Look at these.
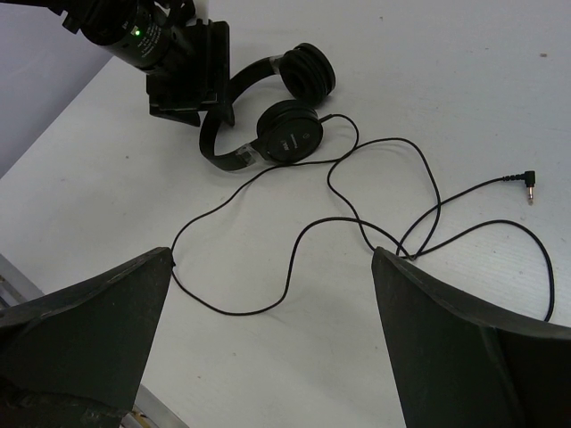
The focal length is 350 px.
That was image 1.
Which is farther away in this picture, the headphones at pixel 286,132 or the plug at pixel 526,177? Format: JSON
{"estimate": "headphones"}

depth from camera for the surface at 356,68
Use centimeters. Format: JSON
{"estimate_cm": 44.4}

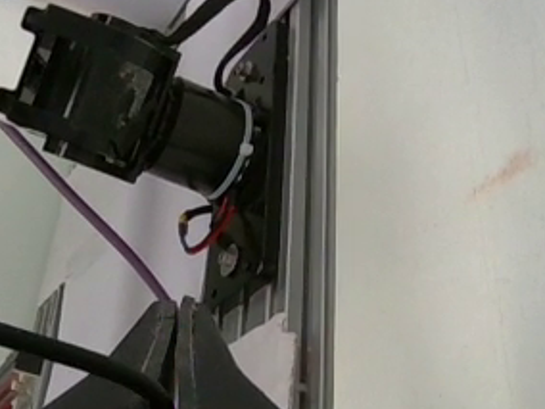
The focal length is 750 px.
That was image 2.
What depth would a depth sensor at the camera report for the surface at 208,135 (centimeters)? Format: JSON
{"estimate_cm": 44.4}

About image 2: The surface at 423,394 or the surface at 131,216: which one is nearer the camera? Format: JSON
{"estimate": "surface at 423,394"}

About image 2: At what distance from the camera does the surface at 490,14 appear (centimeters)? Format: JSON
{"estimate_cm": 31.7}

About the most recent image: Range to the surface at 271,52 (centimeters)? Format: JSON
{"estimate_cm": 49.7}

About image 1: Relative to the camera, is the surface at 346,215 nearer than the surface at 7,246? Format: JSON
{"estimate": true}

